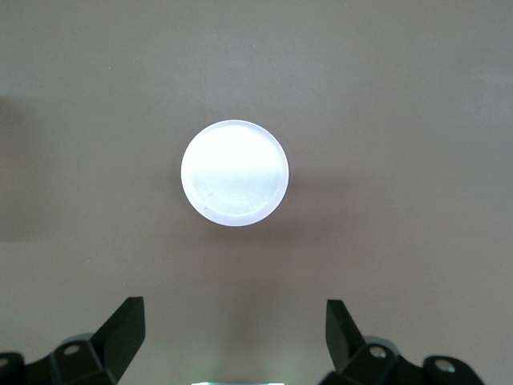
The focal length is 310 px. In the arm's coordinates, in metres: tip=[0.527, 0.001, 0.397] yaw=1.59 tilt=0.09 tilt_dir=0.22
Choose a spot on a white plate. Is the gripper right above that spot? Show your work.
White plate: at (234, 172)
Going straight down, the gripper lands at: (246, 182)
Error right in the picture: about -0.021 m
Error up in the picture: about 0.018 m
Picture right, in the arm's axes = (cos(yaw), sin(yaw)) = (cos(1.59), sin(1.59)) = (-0.019, 1.000)
Picture up, in the arm's axes = (-sin(yaw), cos(yaw)) = (-1.000, -0.019)
Move = error right * picture right + error up * picture up = -0.021 * (-0.019, 1.000) + 0.018 * (-1.000, -0.019) = (-0.018, -0.021) m
Target = tip + move = (0.527, 0.001) + (-0.018, -0.021) = (0.509, -0.020) m
Distance to move = sqrt((-0.018)^2 + (-0.021)^2) = 0.028 m
Lined up (within 0.02 m)? 0.028 >= 0.02, so no
